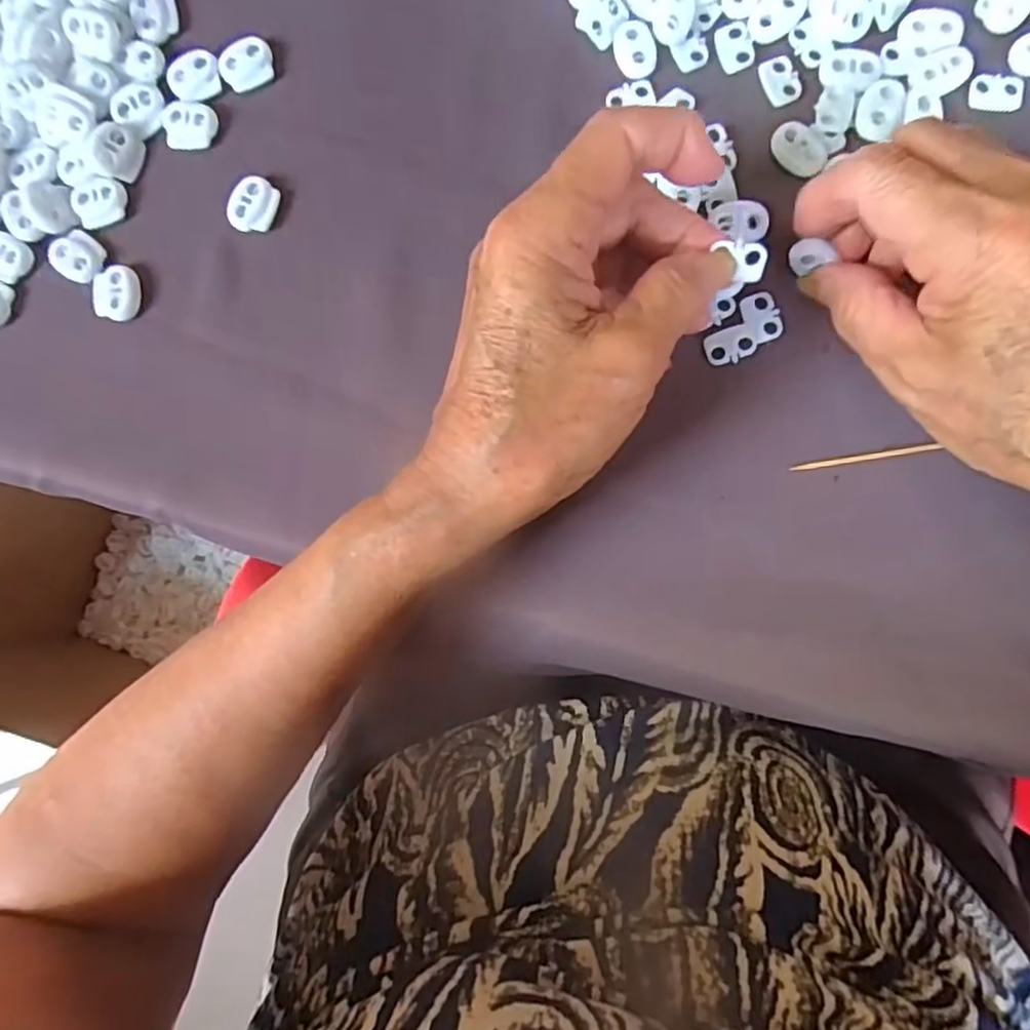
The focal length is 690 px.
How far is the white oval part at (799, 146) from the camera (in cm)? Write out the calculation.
Edge pixels: (770, 149), (828, 149)
True size: about 2.2 cm
Size in pixels = 828 - 770 = 58 px
Depth = focal length * true size / size in pixels = 690 * 2.2 / 58 = 26.2 cm
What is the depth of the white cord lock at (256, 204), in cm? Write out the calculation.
Edge pixels: (253, 175), (253, 232)
True size: about 2.3 cm
Size in pixels = 232 - 175 = 57 px
Depth = focal length * true size / size in pixels = 690 * 2.3 / 57 = 27.8 cm
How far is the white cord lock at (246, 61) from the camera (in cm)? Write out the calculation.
Edge pixels: (246, 36), (246, 93)
True size: about 2.3 cm
Size in pixels = 93 - 36 = 57 px
Depth = focal length * true size / size in pixels = 690 * 2.3 / 57 = 27.8 cm
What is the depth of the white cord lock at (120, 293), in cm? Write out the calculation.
Edge pixels: (117, 264), (117, 322)
True size: about 2.4 cm
Size in pixels = 322 - 264 = 58 px
Depth = focal length * true size / size in pixels = 690 * 2.4 / 58 = 28.6 cm
